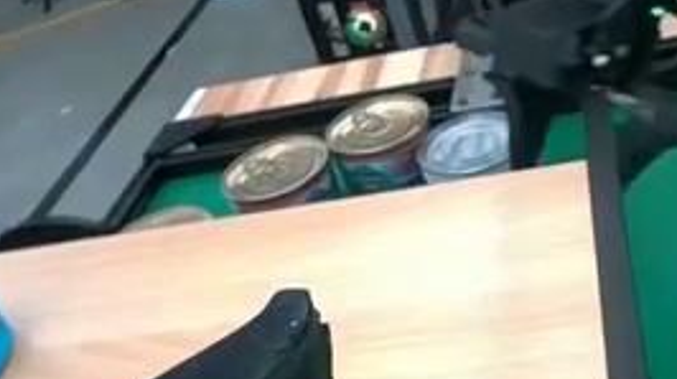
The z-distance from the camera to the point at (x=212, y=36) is 341.3 cm.
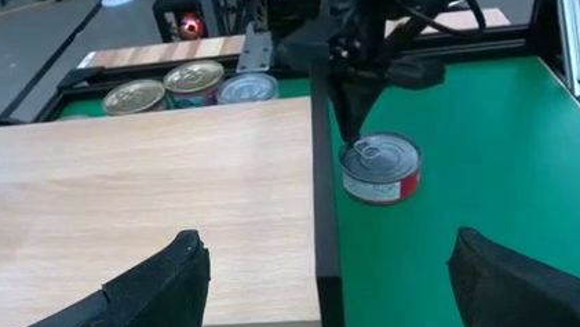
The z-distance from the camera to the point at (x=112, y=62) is 78.8 cm.
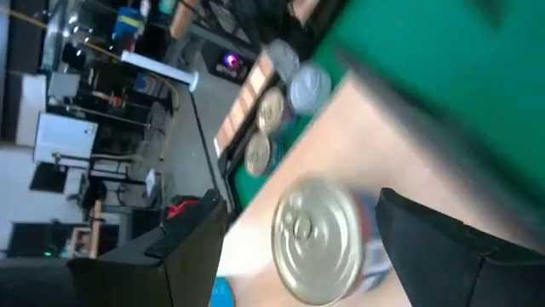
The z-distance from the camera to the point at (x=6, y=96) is 338.1 cm.
